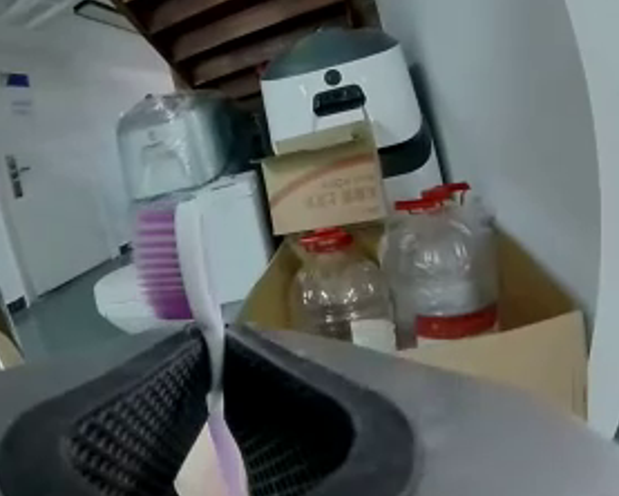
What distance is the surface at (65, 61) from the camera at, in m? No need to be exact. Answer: 2.26
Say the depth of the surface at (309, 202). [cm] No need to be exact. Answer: 92
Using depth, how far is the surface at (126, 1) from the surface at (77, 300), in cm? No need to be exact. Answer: 215
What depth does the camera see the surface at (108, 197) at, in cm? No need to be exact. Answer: 289
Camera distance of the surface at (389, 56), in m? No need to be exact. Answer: 1.01
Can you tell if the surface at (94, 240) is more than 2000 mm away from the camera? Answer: yep
